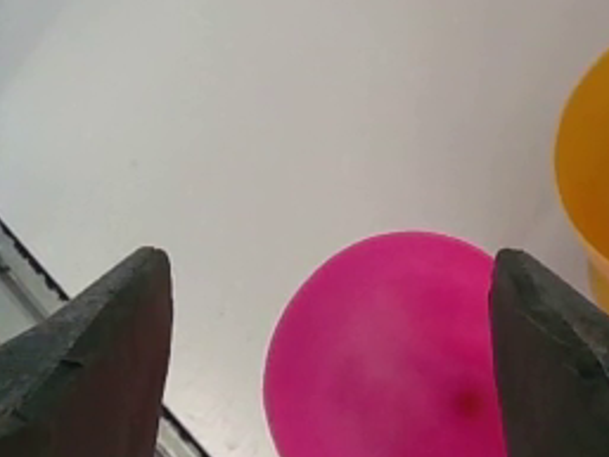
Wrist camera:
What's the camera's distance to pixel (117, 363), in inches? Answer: 4.5 in
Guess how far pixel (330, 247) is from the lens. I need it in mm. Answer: 450 mm
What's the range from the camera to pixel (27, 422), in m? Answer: 0.083 m
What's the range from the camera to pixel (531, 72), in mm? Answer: 439 mm
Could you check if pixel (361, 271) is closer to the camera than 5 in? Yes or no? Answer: no
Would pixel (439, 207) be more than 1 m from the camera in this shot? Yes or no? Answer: no
